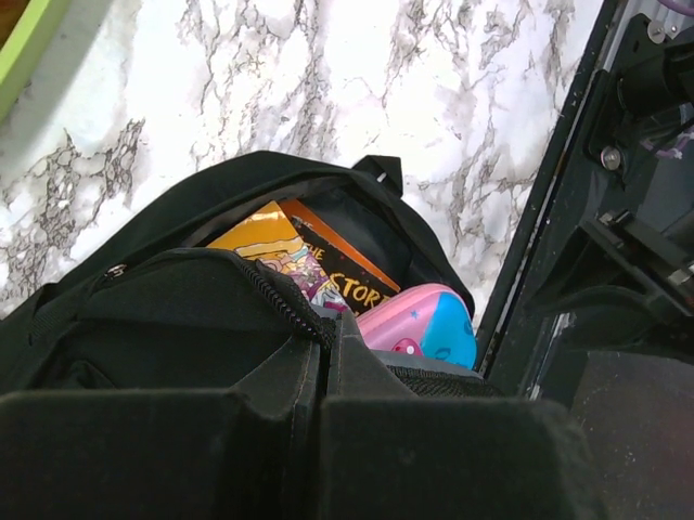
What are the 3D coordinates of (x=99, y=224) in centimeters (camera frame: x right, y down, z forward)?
(-20.1, -3.2, 33.8)

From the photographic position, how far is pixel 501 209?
1.525 feet

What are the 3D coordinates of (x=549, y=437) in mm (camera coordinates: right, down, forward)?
(15, 13, 32)

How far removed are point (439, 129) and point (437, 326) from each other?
22.6 cm

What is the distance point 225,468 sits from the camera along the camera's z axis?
0.04 meters

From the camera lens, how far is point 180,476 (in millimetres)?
31

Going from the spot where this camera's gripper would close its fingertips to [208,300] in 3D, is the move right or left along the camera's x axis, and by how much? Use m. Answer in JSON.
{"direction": "left", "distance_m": 0.047}

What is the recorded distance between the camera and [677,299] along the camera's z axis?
245 millimetres

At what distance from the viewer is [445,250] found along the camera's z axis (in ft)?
1.45

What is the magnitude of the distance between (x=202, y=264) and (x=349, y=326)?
70 millimetres

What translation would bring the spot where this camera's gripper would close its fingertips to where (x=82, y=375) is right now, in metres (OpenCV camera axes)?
(-0.126, 0.036, 0.059)

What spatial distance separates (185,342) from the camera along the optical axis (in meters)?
0.17

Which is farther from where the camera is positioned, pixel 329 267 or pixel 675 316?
pixel 329 267

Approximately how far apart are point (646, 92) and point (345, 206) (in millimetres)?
385

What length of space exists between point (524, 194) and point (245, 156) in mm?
308

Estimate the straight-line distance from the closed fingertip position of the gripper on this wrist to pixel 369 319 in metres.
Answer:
0.16

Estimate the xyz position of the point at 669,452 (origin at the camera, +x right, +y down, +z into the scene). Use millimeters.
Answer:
(424, 248, 557)

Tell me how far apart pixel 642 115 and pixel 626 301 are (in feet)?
1.17

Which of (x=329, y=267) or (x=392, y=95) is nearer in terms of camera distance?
(x=329, y=267)

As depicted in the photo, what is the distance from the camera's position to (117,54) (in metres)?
0.34

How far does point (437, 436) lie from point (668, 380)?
68.1 centimetres

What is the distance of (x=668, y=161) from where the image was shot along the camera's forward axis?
21.48 inches

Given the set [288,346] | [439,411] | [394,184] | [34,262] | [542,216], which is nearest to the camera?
[439,411]

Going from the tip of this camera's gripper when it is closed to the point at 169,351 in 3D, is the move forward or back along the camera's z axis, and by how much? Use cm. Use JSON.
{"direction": "forward", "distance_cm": 2.7}

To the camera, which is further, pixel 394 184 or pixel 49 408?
pixel 394 184

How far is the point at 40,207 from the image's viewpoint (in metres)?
0.32

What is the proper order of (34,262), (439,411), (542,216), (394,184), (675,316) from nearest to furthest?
(439,411) < (675,316) < (34,262) < (394,184) < (542,216)
